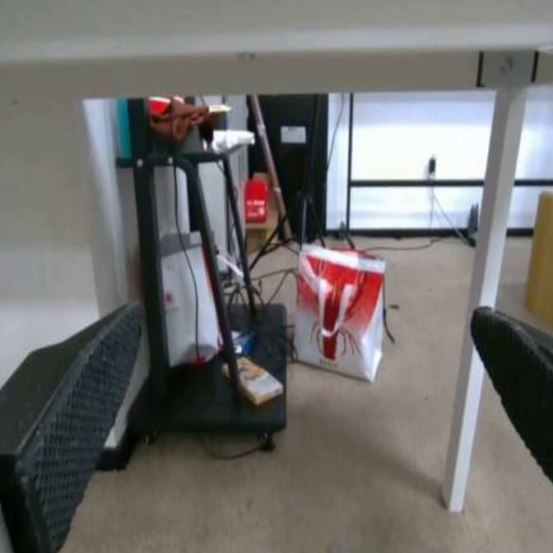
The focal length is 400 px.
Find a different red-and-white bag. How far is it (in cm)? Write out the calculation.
Pixel: (340, 321)
Edge pixels: (295, 311), (384, 314)
Size in pixels = √((384 − 295)² + (314 − 311)²) = 89 px
Actual size ≈ 30.3 cm
Distance = focal length × actual size / size in pixels = 400 × 30.3 / 89 = 136.2 cm
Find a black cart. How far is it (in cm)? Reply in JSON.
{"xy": [212, 413], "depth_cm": 108.5}
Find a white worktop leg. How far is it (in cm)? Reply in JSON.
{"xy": [485, 265], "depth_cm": 74.7}
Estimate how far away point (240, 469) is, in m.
1.033
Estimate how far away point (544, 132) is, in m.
2.806
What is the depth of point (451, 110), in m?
2.784
